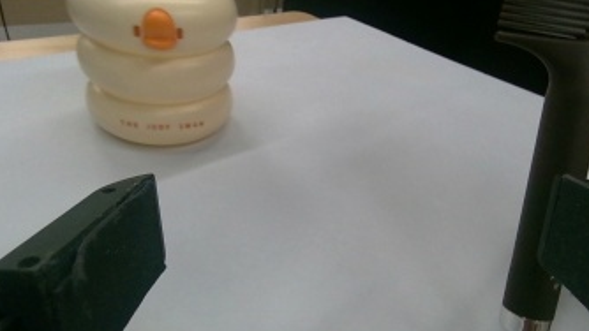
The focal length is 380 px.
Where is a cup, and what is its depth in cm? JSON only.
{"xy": [152, 16], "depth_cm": 21.1}
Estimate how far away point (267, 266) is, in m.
0.205
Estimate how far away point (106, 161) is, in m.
0.251
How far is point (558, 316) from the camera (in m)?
0.211
